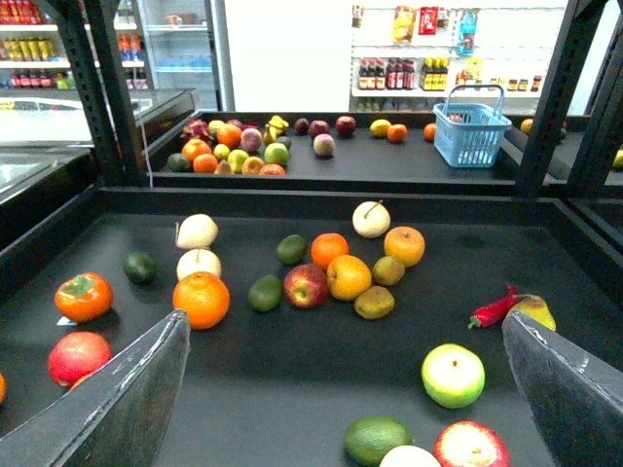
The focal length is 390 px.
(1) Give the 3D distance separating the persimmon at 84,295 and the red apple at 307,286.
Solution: roughly 38.9 centimetres
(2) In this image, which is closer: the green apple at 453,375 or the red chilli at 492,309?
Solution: the green apple
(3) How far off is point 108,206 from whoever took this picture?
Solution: roughly 104.2 centimetres
